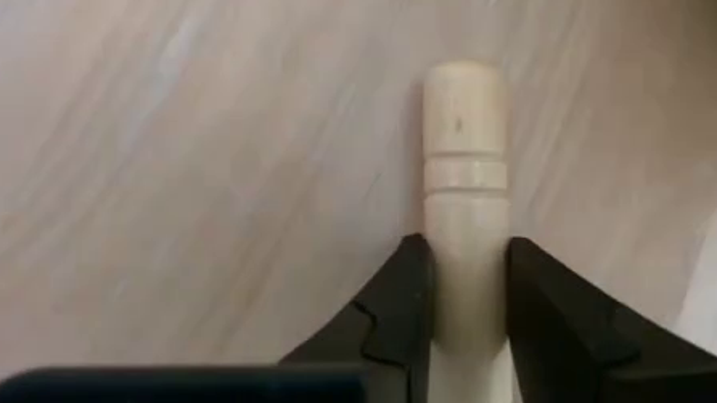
Q1. distance the wooden tool handle at column 467, row 153 and the point at column 171, row 302
[centimetres]
A1. It's about 5.5 cm.

Q2. How far is the point at column 372, row 323 from where the picture was taken in centimetres?
A2. It's roughly 6.9 cm from the lens.

Q3. How far does the wooden tool handle at column 467, row 153 lie from the point of view of this shot in centimetres?
A3. Roughly 9.0 cm.

Q4. How far from the camera would you say the point at column 171, row 302 is in centimetres?
A4. Maybe 8.6 cm.

Q5. distance from camera to the point at column 174, row 195 in centimetres?
A5. Somewhere near 8.6 cm.

Q6. the depth at the point at column 153, row 219 in centimetres?
A6. Roughly 8.5 cm from the viewpoint.

Q7. depth of the point at column 465, row 386
[centimetres]
A7. It's roughly 9.5 cm from the lens.

